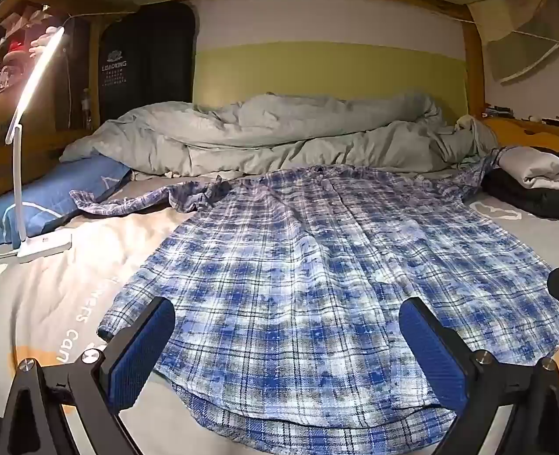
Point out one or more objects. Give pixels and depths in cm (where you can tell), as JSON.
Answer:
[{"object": "rumpled grey duvet", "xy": [270, 131], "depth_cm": 82.7}, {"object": "blue pillow", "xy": [51, 196]}, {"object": "white desk lamp", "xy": [18, 173]}]

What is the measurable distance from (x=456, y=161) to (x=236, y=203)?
87.7cm

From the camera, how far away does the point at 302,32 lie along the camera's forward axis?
1.012m

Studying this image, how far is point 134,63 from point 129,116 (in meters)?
0.363

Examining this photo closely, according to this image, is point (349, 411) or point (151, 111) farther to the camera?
point (151, 111)

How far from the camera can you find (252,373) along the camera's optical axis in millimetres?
198

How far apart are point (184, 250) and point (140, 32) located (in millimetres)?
1206

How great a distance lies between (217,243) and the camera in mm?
422

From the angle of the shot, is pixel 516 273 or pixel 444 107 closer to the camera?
pixel 516 273

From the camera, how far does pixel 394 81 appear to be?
1096mm

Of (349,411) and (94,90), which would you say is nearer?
(349,411)

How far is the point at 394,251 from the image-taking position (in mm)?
355

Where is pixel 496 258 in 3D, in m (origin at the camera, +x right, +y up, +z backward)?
(0.318, -0.048, -0.302)

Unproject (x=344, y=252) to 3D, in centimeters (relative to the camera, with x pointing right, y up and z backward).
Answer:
(8.9, -3.4, -36.3)

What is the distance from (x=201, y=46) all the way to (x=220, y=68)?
0.515ft

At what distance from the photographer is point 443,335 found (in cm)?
7.5

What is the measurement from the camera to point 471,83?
3.480 feet

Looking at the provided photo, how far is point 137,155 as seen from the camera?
862 millimetres
